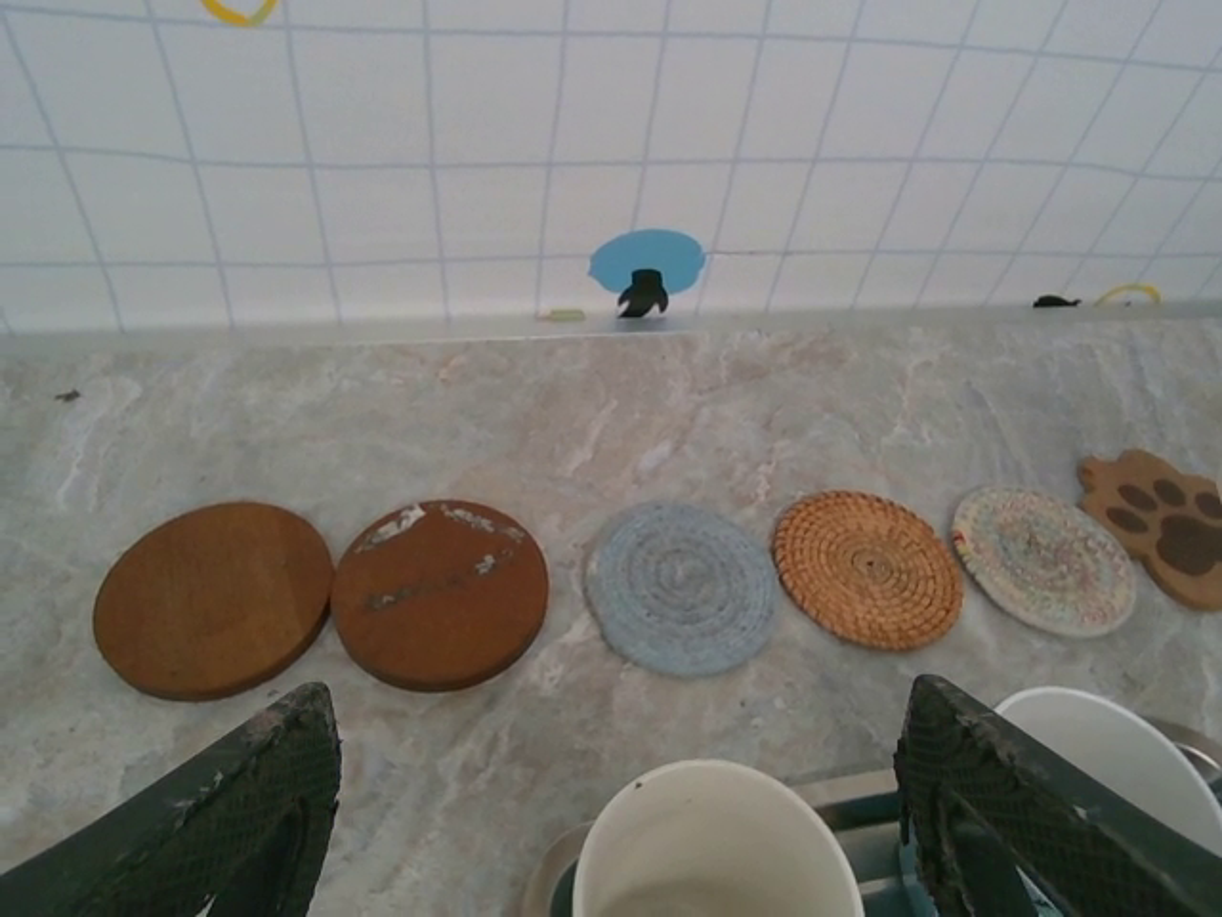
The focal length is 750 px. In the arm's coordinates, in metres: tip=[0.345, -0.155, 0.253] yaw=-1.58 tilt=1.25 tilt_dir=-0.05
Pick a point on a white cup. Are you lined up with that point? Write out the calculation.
White cup: pixel (711, 839)
Spot straight below the gripper: below the picture
Offset right in the picture ≈ 0.055 m
Offset up in the picture ≈ 0.045 m
Picture right, in the arm's axes = (cos(yaw), sin(yaw)) = (cos(-1.58), sin(-1.58)) = (-0.009, -1.000)
Picture up, in the arm's axes = (-sin(yaw), cos(yaw)) = (1.000, -0.009)
Move = offset right * picture right + offset up * picture up = 0.055 * (-0.009, -1.000) + 0.045 * (1.000, -0.009) = (0.045, -0.055) m
Target = tip + move = (0.345, -0.155) + (0.045, -0.055) = (0.390, -0.210) m
Distance to move = sqrt(0.045^2 + (-0.055)^2) = 0.071 m
Lined up (within 0.02 m)? 0.071 >= 0.02, so no
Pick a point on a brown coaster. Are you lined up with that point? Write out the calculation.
Brown coaster: pixel (214, 600)
Spot straight below the gripper: below the picture
Offset right in the picture ≈ -0.169 m
Offset up in the picture ≈ 0.161 m
Picture right, in the arm's axes = (cos(yaw), sin(yaw)) = (cos(-1.58), sin(-1.58)) = (-0.009, -1.000)
Picture up, in the arm's axes = (-sin(yaw), cos(yaw)) = (1.000, -0.009)
Move = offset right * picture right + offset up * picture up = -0.169 * (-0.009, -1.000) + 0.161 * (1.000, -0.009) = (0.163, 0.168) m
Target = tip + move = (0.345, -0.155) + (0.163, 0.168) = (0.508, 0.013) m
Distance to move = sqrt(0.163^2 + 0.168^2) = 0.234 m
Lined up (within 0.02 m)? 0.234 >= 0.02, so no
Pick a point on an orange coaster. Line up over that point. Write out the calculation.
Orange coaster: pixel (863, 564)
Spot straight below the gripper: below the picture
Offset right in the picture ≈ 0.170 m
Offset up in the picture ≈ 0.213 m
Picture right, in the arm's axes = (cos(yaw), sin(yaw)) = (cos(-1.58), sin(-1.58)) = (-0.009, -1.000)
Picture up, in the arm's axes = (-sin(yaw), cos(yaw)) = (1.000, -0.009)
Move = offset right * picture right + offset up * picture up = 0.170 * (-0.009, -1.000) + 0.213 * (1.000, -0.009) = (0.211, -0.172) m
Target = tip + move = (0.345, -0.155) + (0.211, -0.172) = (0.556, -0.327) m
Distance to move = sqrt(0.211^2 + (-0.172)^2) = 0.272 m
Lined up already (within 0.02 m)? 0.272 >= 0.02, so no
